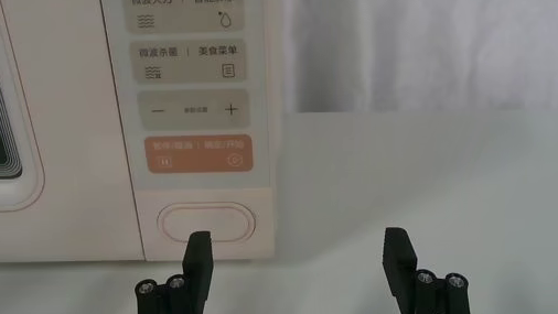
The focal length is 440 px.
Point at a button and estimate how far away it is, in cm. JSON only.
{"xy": [208, 222], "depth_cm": 25.7}
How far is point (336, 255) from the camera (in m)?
0.29
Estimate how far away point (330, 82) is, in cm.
58.7
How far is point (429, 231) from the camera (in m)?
0.31
